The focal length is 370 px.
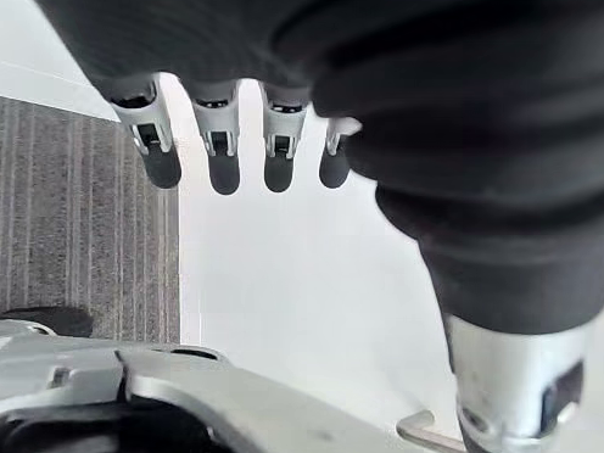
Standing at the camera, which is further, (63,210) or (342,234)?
(63,210)

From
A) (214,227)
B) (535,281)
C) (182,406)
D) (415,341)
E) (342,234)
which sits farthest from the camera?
(214,227)

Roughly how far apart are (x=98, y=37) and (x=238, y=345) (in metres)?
0.430

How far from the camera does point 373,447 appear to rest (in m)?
0.064

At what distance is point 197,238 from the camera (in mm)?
568

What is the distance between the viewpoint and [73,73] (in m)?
0.507

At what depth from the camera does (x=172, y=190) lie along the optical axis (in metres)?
0.621

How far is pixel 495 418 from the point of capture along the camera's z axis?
70mm

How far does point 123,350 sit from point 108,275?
521 mm

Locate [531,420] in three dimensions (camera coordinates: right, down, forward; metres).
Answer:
(0.044, 0.037, 0.068)

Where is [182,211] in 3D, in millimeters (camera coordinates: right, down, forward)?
(-198, -26, 620)

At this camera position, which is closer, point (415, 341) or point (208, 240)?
point (415, 341)

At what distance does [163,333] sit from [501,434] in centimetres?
58.8

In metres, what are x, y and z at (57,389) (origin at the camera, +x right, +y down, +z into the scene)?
(-0.053, 0.035, 0.082)

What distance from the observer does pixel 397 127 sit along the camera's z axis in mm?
54

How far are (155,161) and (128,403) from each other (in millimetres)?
107

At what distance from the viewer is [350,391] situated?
0.313 m

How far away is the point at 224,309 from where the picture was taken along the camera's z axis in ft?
1.615

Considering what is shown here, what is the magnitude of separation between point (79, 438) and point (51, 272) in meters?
0.525

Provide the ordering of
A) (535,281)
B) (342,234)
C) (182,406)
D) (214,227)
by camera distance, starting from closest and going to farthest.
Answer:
1. (535,281)
2. (182,406)
3. (342,234)
4. (214,227)

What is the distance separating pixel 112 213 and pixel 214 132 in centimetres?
48.1

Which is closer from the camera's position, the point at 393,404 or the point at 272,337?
the point at 393,404

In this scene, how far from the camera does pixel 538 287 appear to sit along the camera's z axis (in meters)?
0.052
